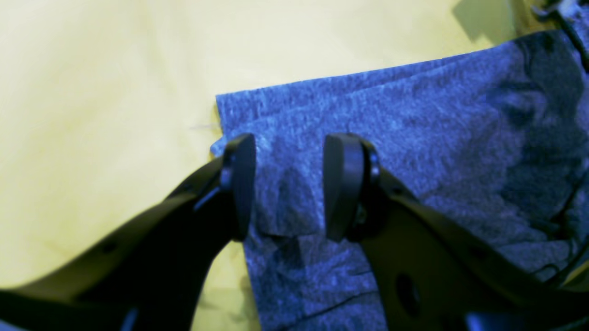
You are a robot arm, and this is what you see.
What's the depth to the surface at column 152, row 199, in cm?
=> 15.6cm
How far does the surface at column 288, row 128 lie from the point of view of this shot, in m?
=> 0.166m
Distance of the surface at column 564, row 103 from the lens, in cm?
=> 20.6cm
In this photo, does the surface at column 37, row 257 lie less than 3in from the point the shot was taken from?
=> No
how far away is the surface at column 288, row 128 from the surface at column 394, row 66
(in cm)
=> 9.5cm
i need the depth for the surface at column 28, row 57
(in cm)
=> 14.9cm
